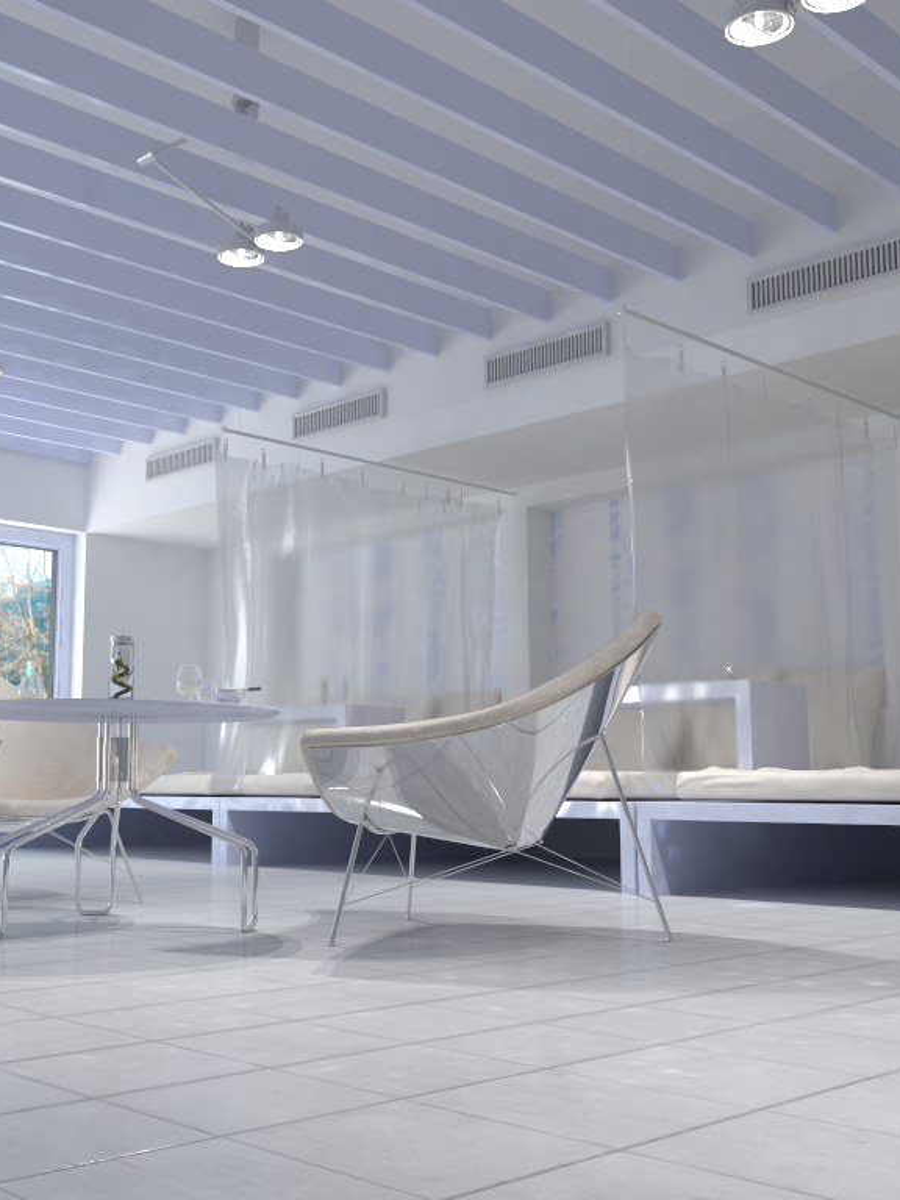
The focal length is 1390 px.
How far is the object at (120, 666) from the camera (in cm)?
351.2
